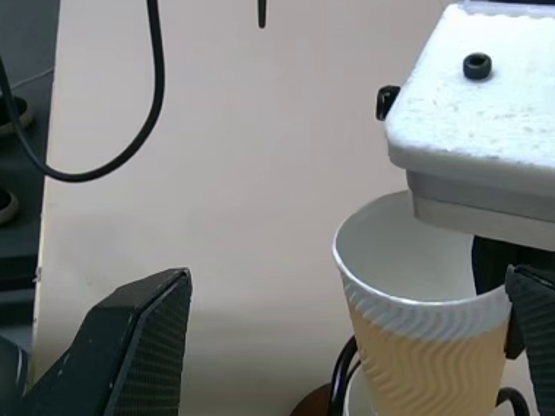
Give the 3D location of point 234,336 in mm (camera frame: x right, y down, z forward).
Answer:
(-29, 87, 389)

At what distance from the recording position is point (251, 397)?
36.6 centimetres

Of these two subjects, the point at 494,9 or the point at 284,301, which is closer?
the point at 494,9

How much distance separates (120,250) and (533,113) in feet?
1.152

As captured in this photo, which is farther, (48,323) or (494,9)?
(48,323)

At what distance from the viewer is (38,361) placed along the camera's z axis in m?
0.359

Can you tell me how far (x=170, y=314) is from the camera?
8.8 centimetres

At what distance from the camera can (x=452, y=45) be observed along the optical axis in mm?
125

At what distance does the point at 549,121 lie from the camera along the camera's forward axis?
105mm

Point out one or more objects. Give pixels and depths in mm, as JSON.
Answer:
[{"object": "held cup", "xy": [427, 365], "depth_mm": 203}]

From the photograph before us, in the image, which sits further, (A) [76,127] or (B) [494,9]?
(A) [76,127]

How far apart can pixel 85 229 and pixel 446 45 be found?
34.8cm

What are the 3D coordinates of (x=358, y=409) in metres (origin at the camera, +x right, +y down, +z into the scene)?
(0.037, 0.093, 0.262)

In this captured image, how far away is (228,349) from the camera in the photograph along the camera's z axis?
38.3 cm

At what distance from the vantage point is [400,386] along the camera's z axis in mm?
217

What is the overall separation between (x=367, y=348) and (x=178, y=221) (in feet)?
0.823

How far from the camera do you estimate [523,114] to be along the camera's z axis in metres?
0.108
